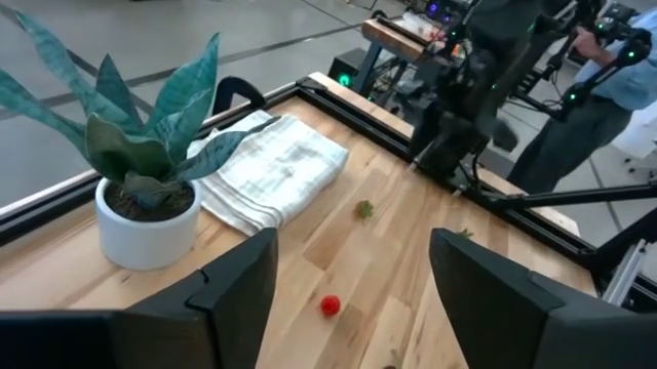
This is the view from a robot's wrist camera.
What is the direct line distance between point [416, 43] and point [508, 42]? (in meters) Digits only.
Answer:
1.49
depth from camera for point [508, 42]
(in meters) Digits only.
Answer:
0.38
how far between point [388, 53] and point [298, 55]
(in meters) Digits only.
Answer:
1.54
